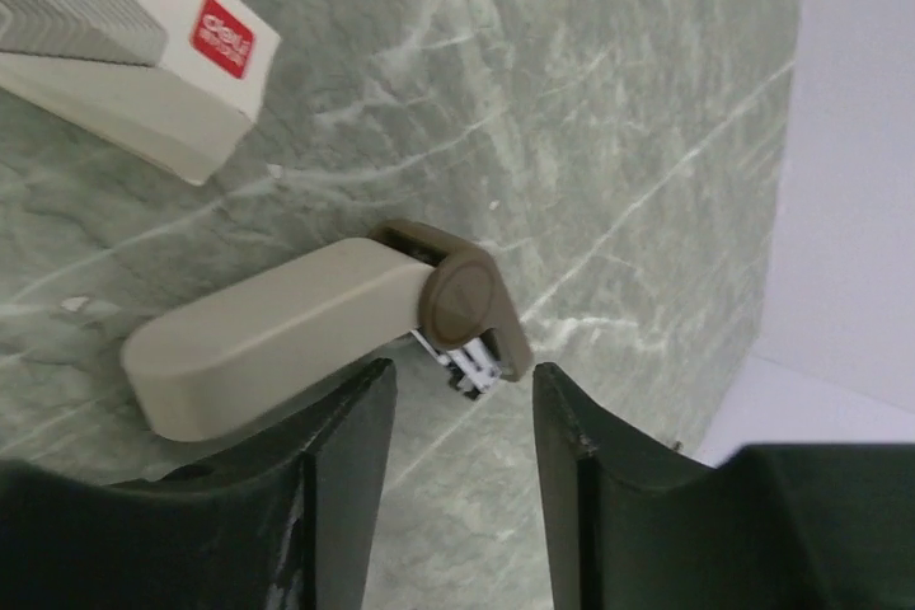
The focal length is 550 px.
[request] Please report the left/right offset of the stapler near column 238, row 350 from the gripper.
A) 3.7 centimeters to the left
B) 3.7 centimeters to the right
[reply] A) 3.7 centimeters to the left
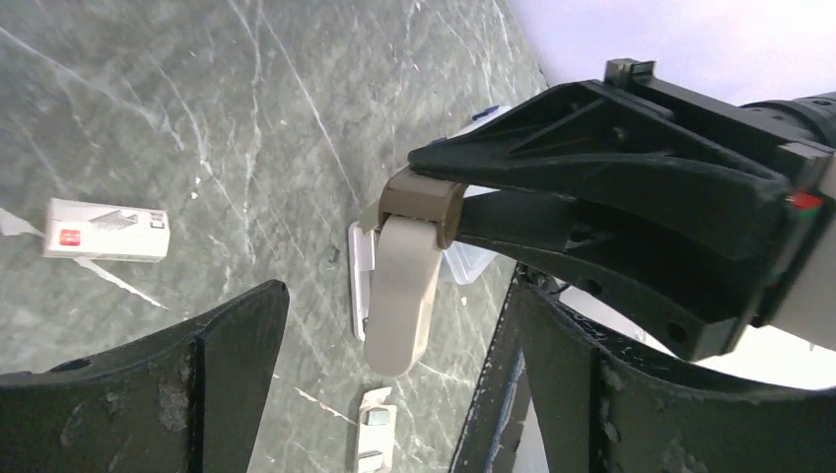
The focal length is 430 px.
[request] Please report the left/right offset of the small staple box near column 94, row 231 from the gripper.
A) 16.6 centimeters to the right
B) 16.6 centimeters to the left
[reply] B) 16.6 centimeters to the left
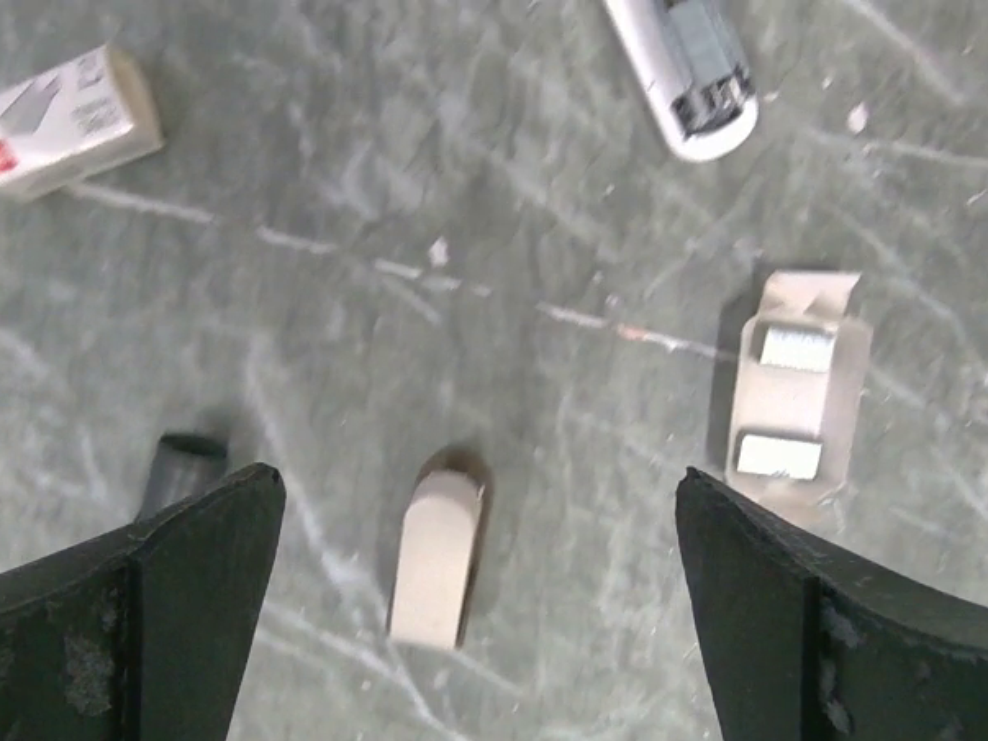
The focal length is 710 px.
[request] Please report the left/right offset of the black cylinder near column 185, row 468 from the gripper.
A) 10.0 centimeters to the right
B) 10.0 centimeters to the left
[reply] B) 10.0 centimeters to the left
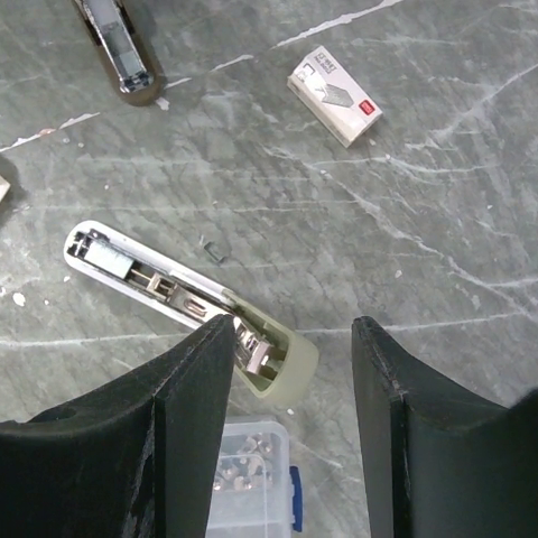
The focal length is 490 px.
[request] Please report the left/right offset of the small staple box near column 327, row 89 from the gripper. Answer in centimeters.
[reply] 1.5 centimeters to the right
